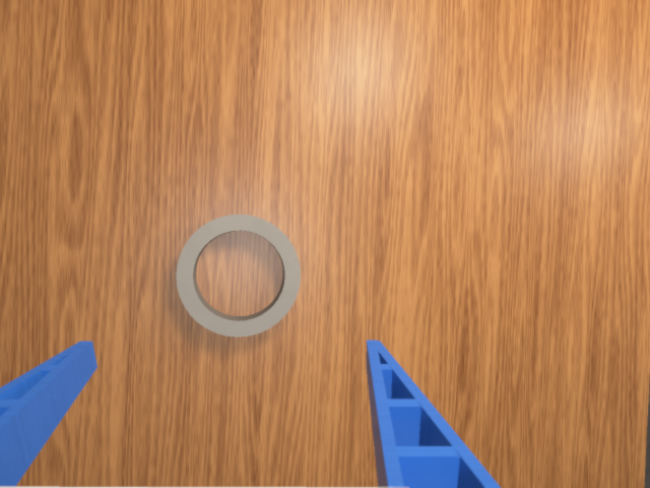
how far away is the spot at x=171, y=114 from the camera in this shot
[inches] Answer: 16.7 inches
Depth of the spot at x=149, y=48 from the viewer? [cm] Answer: 42.1 centimeters
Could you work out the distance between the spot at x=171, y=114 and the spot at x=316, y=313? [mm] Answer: 216 millimeters
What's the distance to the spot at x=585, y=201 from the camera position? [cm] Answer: 48.5 centimeters
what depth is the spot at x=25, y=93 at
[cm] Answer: 40.7 centimeters
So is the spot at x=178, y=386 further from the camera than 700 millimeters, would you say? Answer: no
